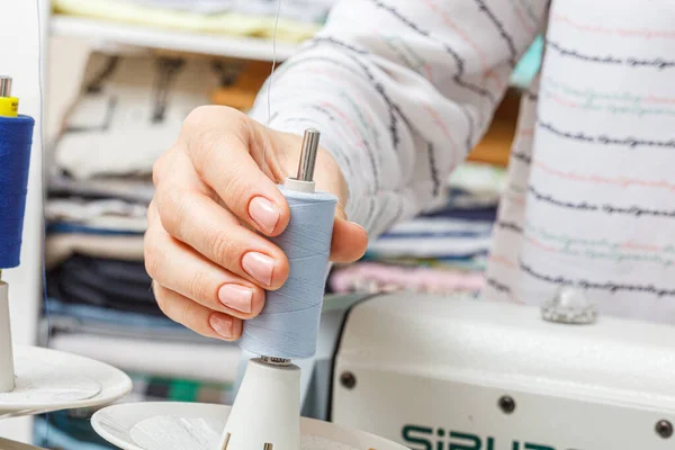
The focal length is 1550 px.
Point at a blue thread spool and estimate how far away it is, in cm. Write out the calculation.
Pixel: (306, 270)
Opposite edges: (281, 362), (317, 133)
Apparent span = √((317 - 281)² + (362 - 133)²) = 232 px
Real span ≈ 11.5 cm
Depth = focal length × real span / apparent span = 1550 × 11.5 / 232 = 76.8 cm
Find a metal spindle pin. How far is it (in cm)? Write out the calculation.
Pixel: (308, 155)
Opposite edges: (304, 180), (313, 128)
Apparent span = √((313 - 304)² + (180 - 128)²) = 53 px
Real span ≈ 2.6 cm
Depth = focal length × real span / apparent span = 1550 × 2.6 / 53 = 76.0 cm
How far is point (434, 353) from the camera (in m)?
0.950
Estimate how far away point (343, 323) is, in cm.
97.5
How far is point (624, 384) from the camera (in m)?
0.914
